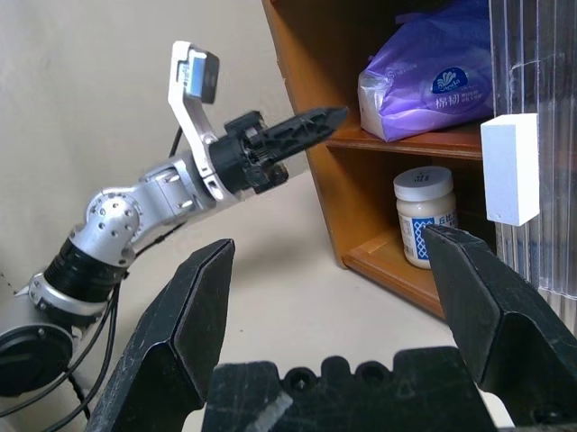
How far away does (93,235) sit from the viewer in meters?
0.28

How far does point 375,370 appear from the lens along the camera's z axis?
62 mm

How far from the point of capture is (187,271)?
3.39 inches

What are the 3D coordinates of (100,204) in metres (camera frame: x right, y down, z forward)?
(-0.151, -0.009, 0.287)

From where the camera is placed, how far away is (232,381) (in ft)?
0.20

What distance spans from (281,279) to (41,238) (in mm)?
610

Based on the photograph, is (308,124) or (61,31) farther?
(61,31)

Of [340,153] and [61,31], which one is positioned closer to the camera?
[340,153]

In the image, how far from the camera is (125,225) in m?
0.29

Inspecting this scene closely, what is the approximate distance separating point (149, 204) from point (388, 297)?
25.3 cm

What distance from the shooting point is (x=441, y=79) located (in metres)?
0.27

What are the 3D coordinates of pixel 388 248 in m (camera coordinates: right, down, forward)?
(0.124, 0.039, 0.420)

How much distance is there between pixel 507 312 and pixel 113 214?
28.8 centimetres

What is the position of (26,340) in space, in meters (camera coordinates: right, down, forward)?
(-0.196, 0.095, 0.264)

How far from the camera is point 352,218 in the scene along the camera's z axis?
16.81 inches

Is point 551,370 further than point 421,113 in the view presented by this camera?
No

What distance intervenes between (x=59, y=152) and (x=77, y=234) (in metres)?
0.57

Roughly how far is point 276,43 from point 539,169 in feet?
0.84

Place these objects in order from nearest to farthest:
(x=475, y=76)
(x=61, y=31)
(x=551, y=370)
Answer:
(x=551, y=370), (x=475, y=76), (x=61, y=31)

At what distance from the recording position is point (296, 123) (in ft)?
0.93

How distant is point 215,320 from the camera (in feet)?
0.29

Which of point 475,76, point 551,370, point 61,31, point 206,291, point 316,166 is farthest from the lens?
point 61,31

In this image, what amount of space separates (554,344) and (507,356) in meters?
0.01
